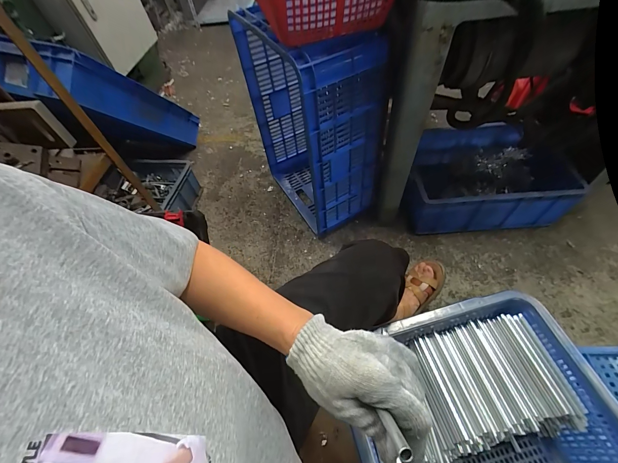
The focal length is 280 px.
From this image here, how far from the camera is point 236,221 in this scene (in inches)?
45.16

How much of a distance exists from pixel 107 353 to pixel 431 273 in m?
0.721

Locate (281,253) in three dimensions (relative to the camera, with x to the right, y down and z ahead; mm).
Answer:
(-98, 80, 1009)

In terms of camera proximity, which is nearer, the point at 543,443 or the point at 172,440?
the point at 172,440

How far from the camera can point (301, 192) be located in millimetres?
1174

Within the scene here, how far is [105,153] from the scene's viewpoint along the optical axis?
72.6 cm

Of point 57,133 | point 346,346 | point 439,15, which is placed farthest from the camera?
point 57,133

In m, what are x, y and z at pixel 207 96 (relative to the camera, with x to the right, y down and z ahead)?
(-0.641, -0.855, 1.800)

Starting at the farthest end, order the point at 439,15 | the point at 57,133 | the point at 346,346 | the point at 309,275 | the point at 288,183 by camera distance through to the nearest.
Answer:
1. the point at 288,183
2. the point at 57,133
3. the point at 439,15
4. the point at 309,275
5. the point at 346,346

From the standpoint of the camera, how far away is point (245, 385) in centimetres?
26.5

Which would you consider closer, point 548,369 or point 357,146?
point 548,369

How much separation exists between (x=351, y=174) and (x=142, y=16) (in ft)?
4.486

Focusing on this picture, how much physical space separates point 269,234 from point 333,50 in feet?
2.159

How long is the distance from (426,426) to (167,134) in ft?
4.400

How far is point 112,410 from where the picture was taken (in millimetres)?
158

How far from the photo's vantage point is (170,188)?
1.182 metres

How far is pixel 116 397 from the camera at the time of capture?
6.47 inches

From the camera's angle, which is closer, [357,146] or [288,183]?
[357,146]

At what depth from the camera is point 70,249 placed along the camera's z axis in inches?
7.28

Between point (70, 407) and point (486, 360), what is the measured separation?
53.5 centimetres

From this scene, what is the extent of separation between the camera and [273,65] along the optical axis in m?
0.896

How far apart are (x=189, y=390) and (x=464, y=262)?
0.932 m

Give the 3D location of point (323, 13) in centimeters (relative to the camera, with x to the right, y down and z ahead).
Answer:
(2.6, -39.7, 51.8)
